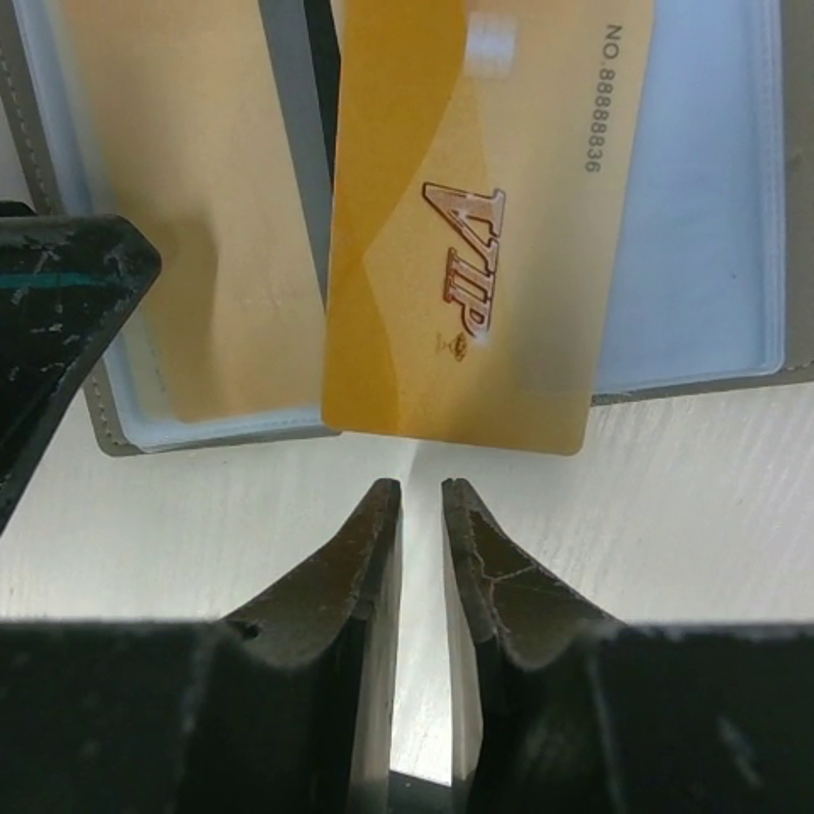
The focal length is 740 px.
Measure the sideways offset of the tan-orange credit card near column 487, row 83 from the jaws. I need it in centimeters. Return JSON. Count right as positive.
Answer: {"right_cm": 1.2}
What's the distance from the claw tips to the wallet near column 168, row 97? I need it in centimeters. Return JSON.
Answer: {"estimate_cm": 9.0}
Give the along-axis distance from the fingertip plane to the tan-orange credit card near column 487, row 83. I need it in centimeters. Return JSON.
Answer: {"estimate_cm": 4.4}
